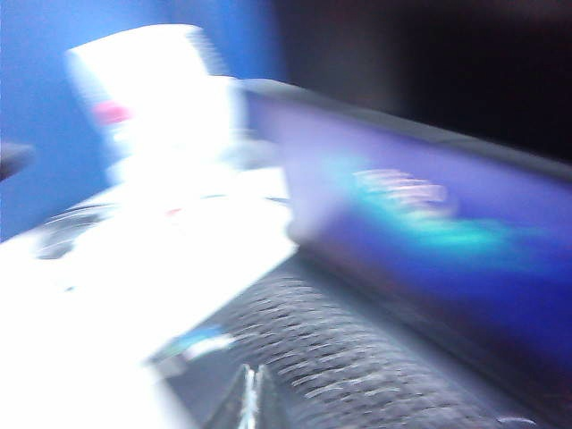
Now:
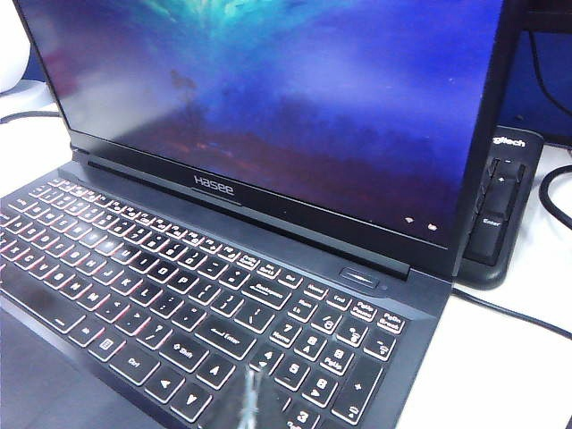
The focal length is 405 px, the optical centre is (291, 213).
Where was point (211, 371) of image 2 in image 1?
out of view
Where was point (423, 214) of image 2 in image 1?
out of view
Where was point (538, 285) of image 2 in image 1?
out of view
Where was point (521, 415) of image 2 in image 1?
out of view
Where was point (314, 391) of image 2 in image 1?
out of view
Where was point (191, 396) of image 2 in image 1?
out of view
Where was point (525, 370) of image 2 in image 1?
out of view
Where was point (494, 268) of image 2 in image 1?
out of view
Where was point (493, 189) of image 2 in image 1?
out of view
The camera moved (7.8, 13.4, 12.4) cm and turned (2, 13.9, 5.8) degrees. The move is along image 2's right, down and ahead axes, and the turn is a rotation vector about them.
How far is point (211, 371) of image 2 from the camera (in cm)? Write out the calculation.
In image 1: out of view, so can't triangulate
Depth by eye: about 21.2 cm
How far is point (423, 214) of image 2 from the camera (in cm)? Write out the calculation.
In image 1: out of view, so can't triangulate
Depth by eye: about 22.2 cm
